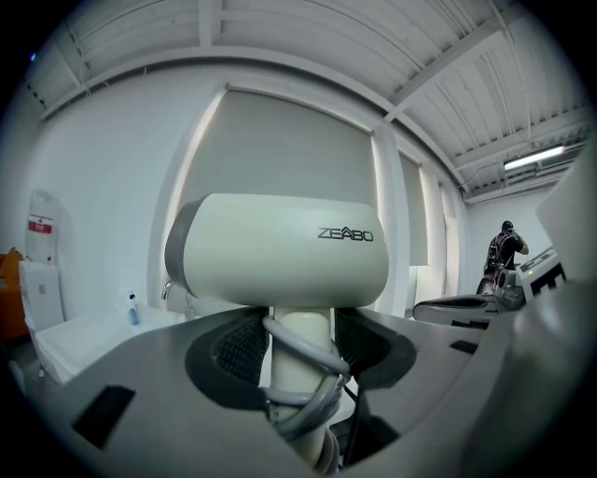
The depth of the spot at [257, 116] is 83.6 cm.
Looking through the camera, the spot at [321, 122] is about 102.4 cm away.
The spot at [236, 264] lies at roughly 6.2 cm from the camera.
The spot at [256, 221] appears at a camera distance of 6.7 cm.
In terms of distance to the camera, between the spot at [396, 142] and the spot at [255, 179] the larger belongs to the spot at [396, 142].
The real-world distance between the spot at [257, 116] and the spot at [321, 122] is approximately 54.5 cm.
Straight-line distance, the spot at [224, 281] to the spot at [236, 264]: 1.2 cm.
